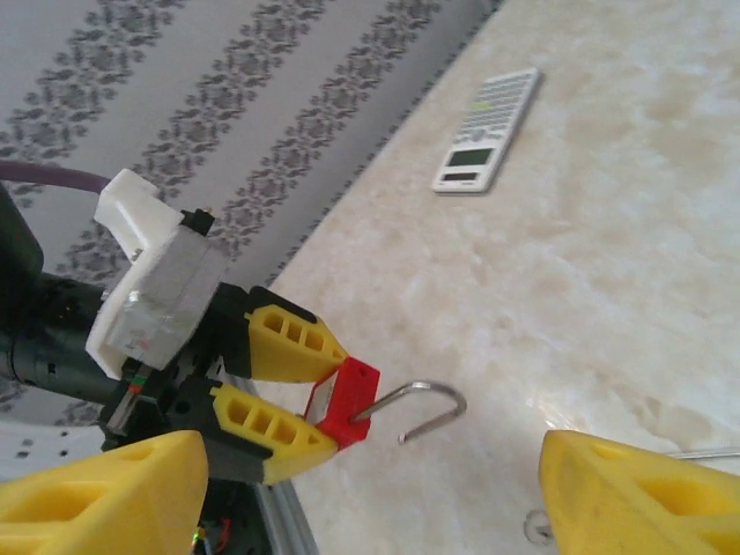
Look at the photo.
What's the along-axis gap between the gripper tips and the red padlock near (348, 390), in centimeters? Estimated 10.8 cm.
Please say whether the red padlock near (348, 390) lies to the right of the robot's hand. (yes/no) no
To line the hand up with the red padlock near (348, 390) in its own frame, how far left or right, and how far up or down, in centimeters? Move 1.1 cm to the left and 7.1 cm down.
